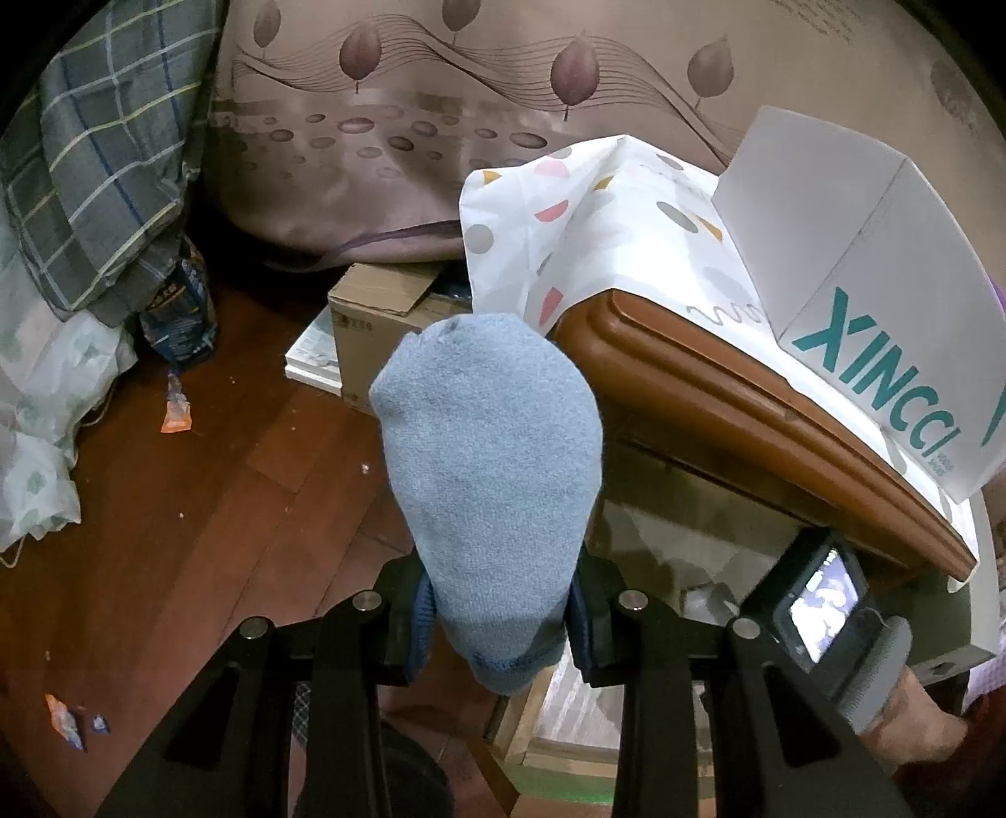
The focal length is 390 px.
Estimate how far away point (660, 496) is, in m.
0.350
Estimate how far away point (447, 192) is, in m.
0.458
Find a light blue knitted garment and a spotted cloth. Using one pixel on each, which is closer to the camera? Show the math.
Light blue knitted garment: pixel (497, 453), depth: about 8.5 cm
Spotted cloth: pixel (598, 221), depth: about 18.5 cm
Compare the depths: 8.5 < 18.5
Answer: light blue knitted garment
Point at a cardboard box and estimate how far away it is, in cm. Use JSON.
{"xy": [384, 315], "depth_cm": 44.7}
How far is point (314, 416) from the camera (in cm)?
60.9
